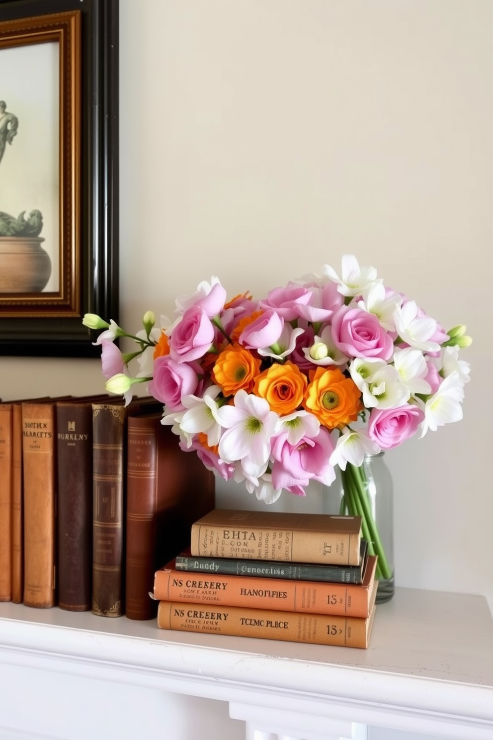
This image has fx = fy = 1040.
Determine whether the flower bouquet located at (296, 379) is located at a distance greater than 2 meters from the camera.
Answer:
no
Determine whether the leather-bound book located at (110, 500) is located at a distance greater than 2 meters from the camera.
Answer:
no
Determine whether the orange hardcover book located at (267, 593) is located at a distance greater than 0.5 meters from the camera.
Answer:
yes
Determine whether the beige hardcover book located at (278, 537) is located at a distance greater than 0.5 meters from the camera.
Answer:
yes
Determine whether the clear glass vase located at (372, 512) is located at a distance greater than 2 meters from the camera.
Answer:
no
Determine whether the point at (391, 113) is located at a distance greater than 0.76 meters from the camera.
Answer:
yes
